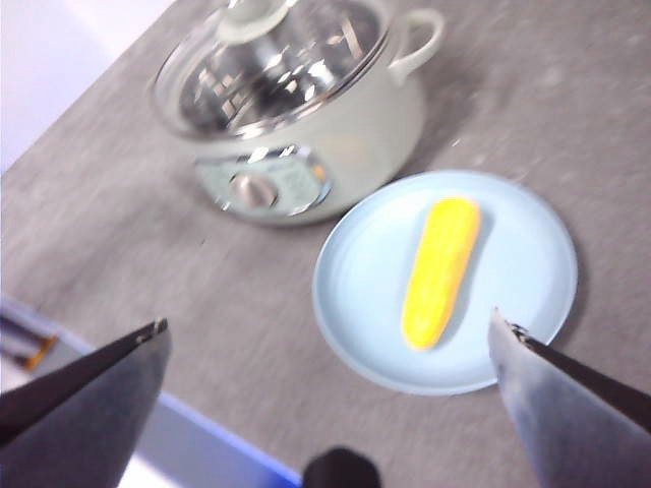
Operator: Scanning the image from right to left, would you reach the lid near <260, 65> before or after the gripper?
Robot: after
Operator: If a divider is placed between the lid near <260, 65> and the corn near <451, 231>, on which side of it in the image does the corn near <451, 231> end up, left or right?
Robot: right
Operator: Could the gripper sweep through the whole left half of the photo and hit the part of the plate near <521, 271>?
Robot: no
